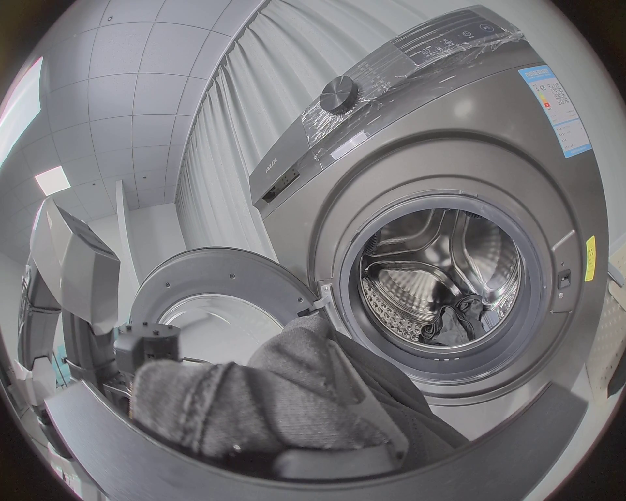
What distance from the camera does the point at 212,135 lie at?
1.494m

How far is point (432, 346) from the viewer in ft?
0.938

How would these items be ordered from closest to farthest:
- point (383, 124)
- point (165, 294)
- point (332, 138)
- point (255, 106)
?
point (383, 124)
point (332, 138)
point (165, 294)
point (255, 106)

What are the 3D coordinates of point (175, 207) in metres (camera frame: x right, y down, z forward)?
(-3.367, -1.036, 3.352)

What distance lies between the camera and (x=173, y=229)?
3.255 metres

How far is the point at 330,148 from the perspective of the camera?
230 millimetres

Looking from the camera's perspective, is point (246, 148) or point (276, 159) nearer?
point (276, 159)

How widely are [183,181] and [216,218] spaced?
1.828 metres

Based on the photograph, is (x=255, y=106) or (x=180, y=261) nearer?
(x=180, y=261)

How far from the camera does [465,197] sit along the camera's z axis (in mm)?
148

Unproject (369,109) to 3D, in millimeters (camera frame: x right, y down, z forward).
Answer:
(73, -182, 173)

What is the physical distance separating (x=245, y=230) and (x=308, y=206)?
125.7 cm

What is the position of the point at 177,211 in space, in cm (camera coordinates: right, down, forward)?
(-330.2, -94.1, 339.1)

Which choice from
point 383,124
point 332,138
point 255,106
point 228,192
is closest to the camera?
point 383,124

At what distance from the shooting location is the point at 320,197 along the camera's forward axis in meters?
0.273

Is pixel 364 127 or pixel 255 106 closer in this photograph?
pixel 364 127

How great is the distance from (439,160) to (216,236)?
7.138ft

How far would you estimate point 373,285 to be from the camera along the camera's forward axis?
587mm

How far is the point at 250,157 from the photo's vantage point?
114.2 centimetres

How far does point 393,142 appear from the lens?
0.176 meters

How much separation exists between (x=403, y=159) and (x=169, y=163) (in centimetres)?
373.2

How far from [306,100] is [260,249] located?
107.0 centimetres

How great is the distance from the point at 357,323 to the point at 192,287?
316 millimetres
